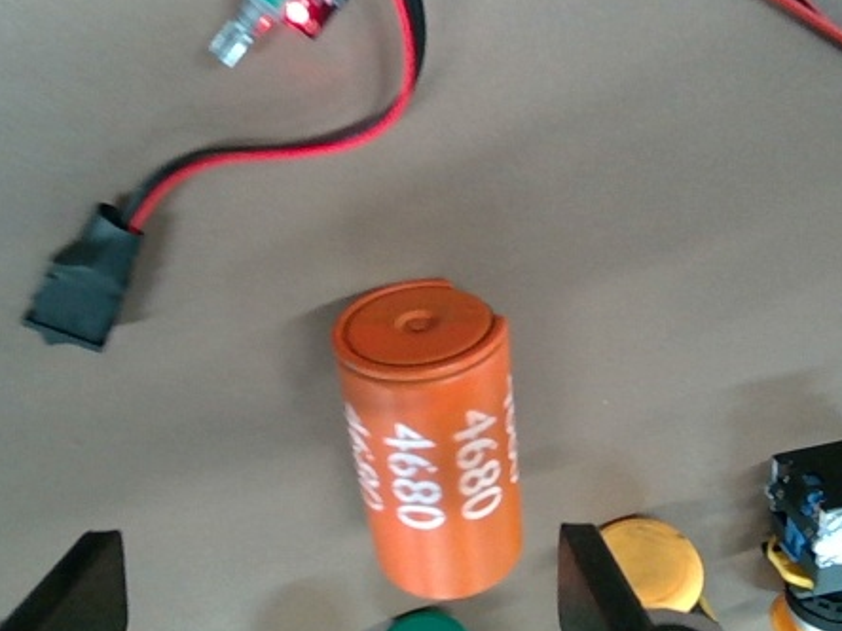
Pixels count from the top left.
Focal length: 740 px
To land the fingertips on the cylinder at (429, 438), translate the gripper 0.8 in to the right, 0.7 in up and 0.7 in forward.
